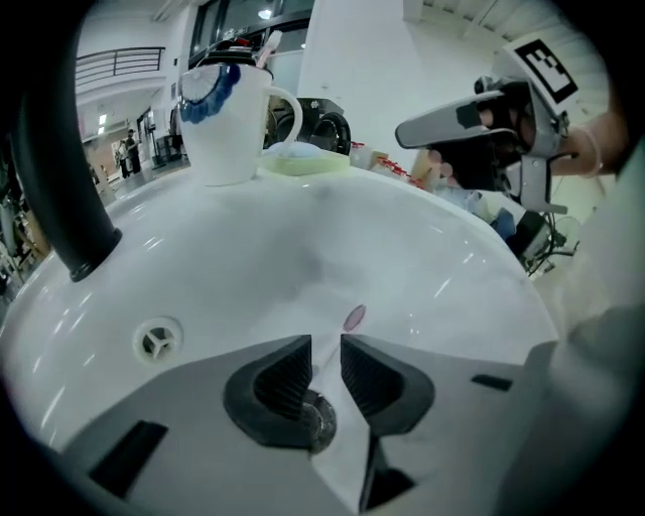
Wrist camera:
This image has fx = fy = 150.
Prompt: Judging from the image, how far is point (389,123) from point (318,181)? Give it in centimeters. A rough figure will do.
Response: ~214 cm

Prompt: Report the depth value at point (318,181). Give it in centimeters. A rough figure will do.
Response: ~15 cm

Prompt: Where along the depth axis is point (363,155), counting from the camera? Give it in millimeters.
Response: ~1422 mm

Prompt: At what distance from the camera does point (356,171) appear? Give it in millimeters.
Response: ~203 mm

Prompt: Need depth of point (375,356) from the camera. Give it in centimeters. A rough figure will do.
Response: ~7 cm

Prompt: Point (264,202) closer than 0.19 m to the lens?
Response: yes

